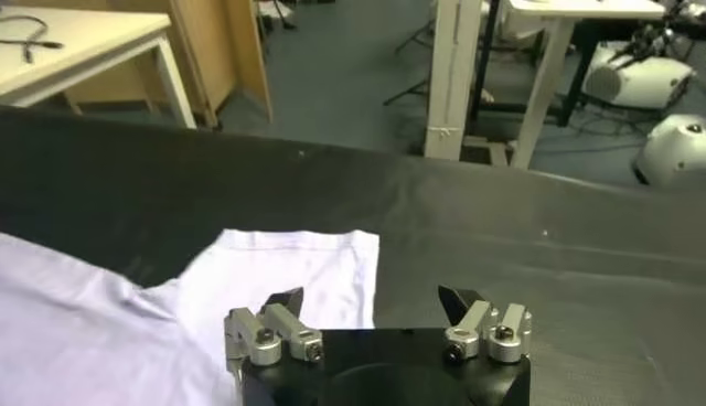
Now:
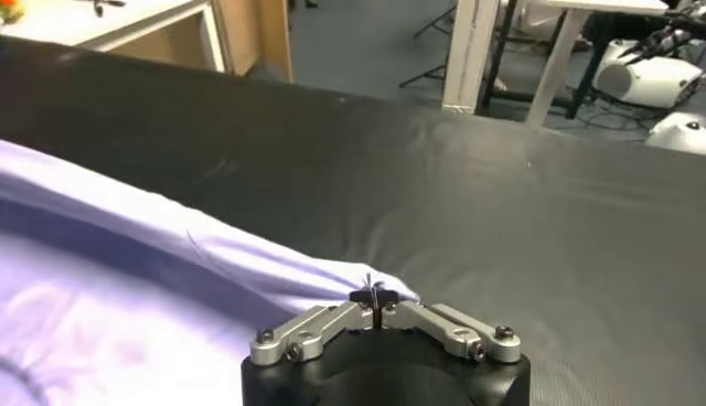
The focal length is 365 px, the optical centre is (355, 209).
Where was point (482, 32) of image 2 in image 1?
[465, 49]
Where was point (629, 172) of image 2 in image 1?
[679, 236]
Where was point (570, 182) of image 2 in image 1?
[604, 258]
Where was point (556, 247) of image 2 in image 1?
[605, 380]
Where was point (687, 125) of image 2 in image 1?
[688, 128]
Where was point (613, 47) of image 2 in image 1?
[600, 51]
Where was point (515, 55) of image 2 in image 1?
[499, 64]
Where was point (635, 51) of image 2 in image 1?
[625, 54]
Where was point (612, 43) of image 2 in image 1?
[598, 46]
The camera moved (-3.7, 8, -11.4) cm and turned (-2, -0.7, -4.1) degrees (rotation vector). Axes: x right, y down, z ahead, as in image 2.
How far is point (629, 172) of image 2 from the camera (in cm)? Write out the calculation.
Same point in image 1: (679, 236)
Lens distortion: small
Without the rotation = (679, 236) rotated by (2, 0.7, 4.1) degrees = (684, 247)
Shift in y = 247 − 172 = 75 px
Pixels from centre = 247 − 209 = 38 px
Depth = (focal length × move down − pixels from centre × move ahead) ÷ shift = (365 × 8 − 38 × (-11.4)) ÷ 75 = (2920 − (-433.2)) ÷ 75 = 3353.2 ÷ 75 = 44.7 cm
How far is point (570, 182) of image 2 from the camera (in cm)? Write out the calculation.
Same point in image 1: (604, 258)
Lens distortion: small
Without the rotation = (604, 258) rotated by (2, 0.7, 4.1) degrees = (606, 263)
Shift in y = 263 − 182 = 81 px
Pixels from centre = 263 − 209 = 54 px
Depth = (focal length × move down − pixels from centre × move ahead) ÷ shift = (365 × 8 − 54 × (-11.4)) ÷ 81 = (2920 − (-615.6)) ÷ 81 = 3535.6 ÷ 81 = 43.6 cm
